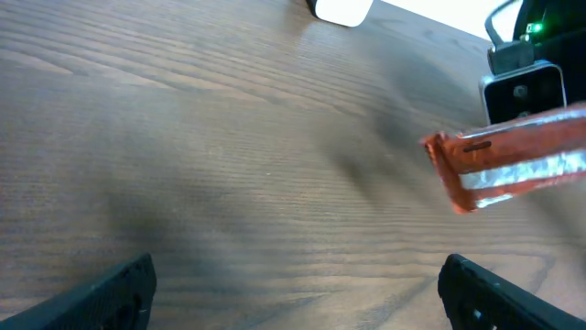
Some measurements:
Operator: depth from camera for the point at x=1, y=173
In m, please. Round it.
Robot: roughly 0.17 meters
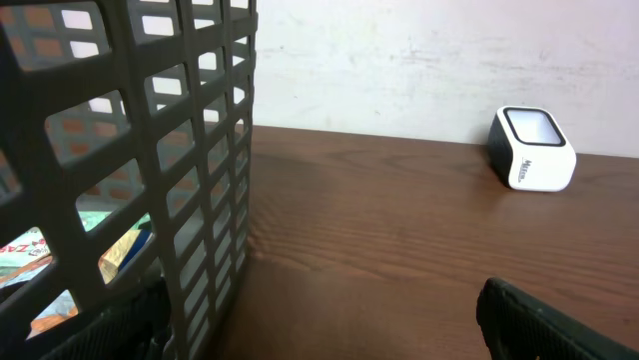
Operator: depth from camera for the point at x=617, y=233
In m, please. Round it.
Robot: roughly 0.38 meters
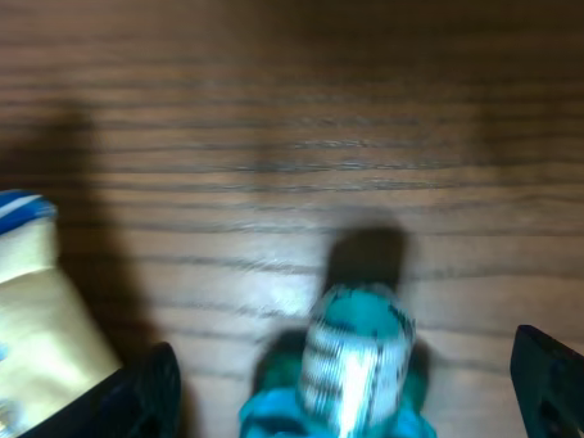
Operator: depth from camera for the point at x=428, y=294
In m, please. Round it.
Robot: roughly 0.14 meters
